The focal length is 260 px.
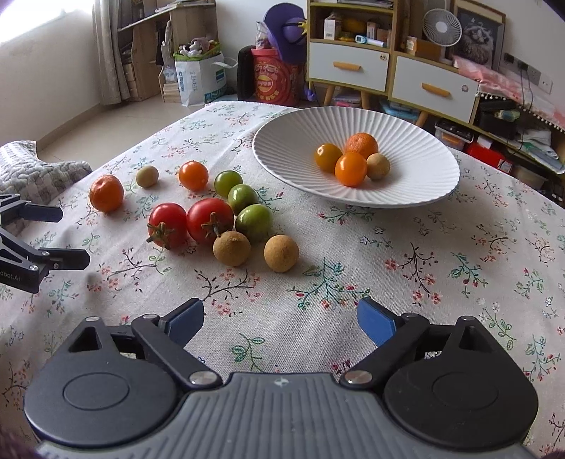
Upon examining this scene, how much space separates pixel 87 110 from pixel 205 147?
2.204 metres

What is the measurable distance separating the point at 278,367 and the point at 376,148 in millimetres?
230

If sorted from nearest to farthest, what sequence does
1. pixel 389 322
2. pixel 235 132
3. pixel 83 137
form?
pixel 389 322 < pixel 235 132 < pixel 83 137

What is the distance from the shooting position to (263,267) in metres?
0.194

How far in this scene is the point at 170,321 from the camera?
0.300ft

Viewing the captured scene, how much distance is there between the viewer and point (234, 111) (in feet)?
1.400

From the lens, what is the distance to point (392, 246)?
0.201m

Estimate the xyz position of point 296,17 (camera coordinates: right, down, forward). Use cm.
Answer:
(8.0, -111.3, 95.9)

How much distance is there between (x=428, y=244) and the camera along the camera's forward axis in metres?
0.204

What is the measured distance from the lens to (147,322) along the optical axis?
8.1 cm

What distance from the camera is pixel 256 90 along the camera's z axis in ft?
4.241

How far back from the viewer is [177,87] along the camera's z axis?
144.3 cm

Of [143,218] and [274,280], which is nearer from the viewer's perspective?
[274,280]

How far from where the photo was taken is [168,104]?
154.8 centimetres

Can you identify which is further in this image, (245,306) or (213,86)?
(213,86)

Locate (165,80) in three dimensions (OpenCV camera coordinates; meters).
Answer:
(-0.809, -1.120, 1.467)

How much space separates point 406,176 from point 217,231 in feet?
0.630

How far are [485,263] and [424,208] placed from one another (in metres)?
0.085

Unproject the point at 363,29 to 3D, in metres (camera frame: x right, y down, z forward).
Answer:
(0.386, -0.975, 0.877)

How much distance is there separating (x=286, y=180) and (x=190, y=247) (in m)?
0.095

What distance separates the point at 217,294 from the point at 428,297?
0.508 feet

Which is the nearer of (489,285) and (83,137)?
(489,285)

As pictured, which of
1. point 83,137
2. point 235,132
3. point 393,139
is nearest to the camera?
point 393,139
